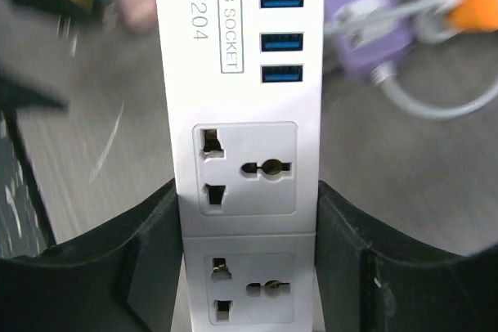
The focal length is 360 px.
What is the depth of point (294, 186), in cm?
12.0
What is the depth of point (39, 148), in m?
0.383
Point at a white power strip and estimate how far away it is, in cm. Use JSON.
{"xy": [240, 10], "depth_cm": 10.3}
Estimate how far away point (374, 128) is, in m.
0.275
